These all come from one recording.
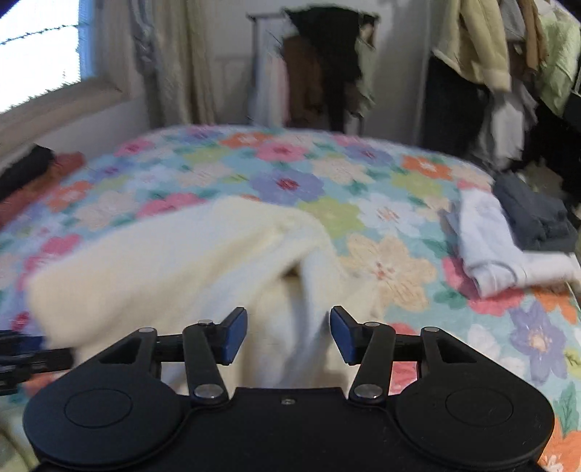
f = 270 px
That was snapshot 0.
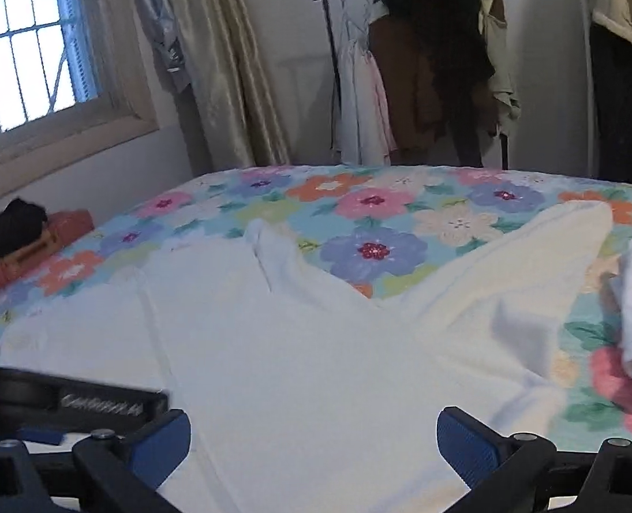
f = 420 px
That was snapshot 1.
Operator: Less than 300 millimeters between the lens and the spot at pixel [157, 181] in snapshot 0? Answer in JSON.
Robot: {"result": false}
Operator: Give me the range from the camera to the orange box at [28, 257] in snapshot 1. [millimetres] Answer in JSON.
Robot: {"result_mm": 894}
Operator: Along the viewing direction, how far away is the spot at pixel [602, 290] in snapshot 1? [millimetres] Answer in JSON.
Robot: {"result_mm": 436}
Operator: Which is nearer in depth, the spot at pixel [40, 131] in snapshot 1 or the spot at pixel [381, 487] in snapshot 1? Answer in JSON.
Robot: {"result": "spot at pixel [381, 487] in snapshot 1"}
